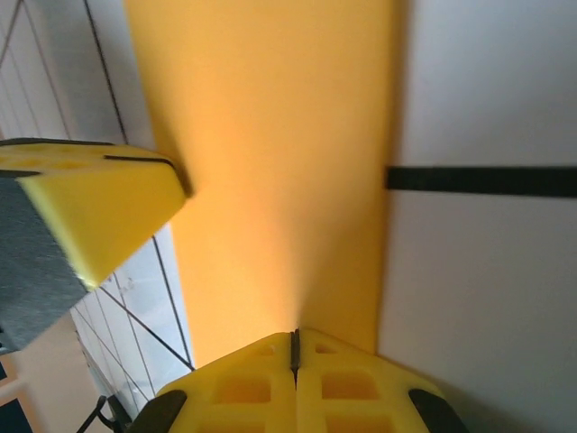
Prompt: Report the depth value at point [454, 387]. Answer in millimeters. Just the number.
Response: 64

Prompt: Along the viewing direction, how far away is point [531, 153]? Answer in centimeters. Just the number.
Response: 4.4

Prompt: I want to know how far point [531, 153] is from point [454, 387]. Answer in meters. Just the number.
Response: 0.043

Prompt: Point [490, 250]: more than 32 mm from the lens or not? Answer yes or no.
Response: yes

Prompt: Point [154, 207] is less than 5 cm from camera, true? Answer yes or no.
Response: no

